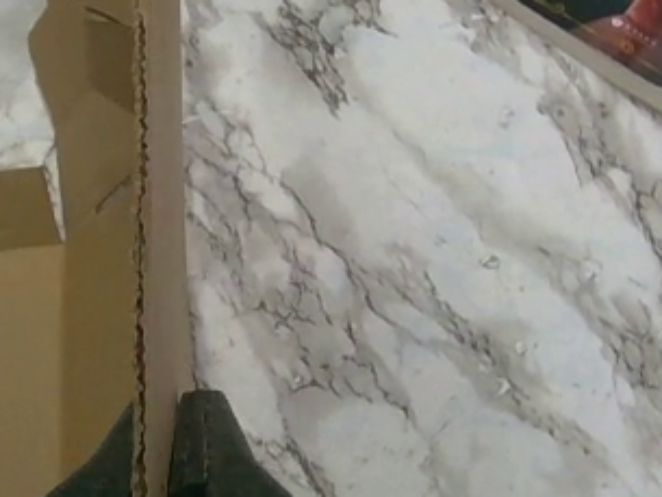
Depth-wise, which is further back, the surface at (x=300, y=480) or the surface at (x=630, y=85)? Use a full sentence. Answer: Out of the surface at (x=300, y=480) and the surface at (x=630, y=85), the one further from the camera is the surface at (x=630, y=85).
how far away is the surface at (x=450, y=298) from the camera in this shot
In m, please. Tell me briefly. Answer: The camera depth at the surface at (x=450, y=298) is 0.390 m.
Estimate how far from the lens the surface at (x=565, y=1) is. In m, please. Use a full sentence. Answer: From where the picture was taken, the surface at (x=565, y=1) is about 0.457 m away.
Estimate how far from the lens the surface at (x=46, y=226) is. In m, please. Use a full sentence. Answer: The camera sees the surface at (x=46, y=226) at a depth of 0.377 m.
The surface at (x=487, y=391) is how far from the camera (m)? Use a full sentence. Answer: In camera coordinates, the surface at (x=487, y=391) has a depth of 0.373 m.
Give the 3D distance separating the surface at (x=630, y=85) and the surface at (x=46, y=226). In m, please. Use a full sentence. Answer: Taking depth into account, the surface at (x=630, y=85) and the surface at (x=46, y=226) are 0.289 m apart.
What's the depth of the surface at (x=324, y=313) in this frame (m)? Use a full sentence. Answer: The surface at (x=324, y=313) has a depth from the camera of 0.380 m.
